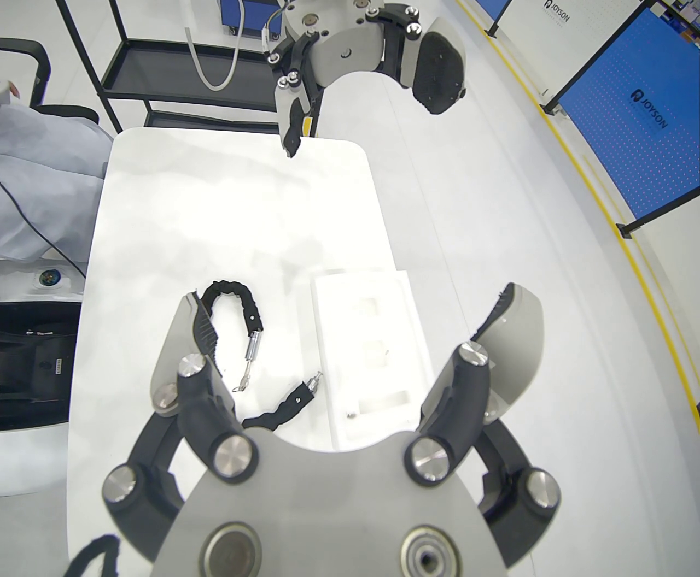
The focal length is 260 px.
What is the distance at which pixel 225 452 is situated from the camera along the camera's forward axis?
0.057 metres

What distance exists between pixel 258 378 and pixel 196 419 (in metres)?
0.423

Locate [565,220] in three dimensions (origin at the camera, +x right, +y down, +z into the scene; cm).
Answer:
(170.0, -40.3, 185.9)

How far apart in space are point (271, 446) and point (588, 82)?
3.677 m

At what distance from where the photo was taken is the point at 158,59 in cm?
94.5

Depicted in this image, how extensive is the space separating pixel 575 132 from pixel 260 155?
3.362m

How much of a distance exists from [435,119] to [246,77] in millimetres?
1459

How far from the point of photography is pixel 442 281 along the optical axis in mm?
1353

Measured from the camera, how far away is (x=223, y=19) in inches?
63.29

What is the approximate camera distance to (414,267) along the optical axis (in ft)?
4.420

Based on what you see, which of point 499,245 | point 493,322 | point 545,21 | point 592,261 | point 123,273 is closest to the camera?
point 493,322

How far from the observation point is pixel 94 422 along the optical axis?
36.7 cm

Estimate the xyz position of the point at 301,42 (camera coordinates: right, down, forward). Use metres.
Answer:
(-0.028, -0.162, 0.175)

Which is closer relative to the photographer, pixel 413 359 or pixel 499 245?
pixel 413 359

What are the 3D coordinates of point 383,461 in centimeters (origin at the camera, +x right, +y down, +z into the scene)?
(1.0, 4.2, 5.7)

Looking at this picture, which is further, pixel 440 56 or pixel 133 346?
pixel 133 346

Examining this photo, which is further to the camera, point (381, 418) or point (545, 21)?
point (545, 21)

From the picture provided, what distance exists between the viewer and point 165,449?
7.2cm

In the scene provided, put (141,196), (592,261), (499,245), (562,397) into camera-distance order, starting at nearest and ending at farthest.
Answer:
(141,196)
(562,397)
(499,245)
(592,261)

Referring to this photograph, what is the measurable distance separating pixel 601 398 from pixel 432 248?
1.281 metres

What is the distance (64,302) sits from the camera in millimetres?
634

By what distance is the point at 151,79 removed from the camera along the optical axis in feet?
2.947

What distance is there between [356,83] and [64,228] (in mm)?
1964
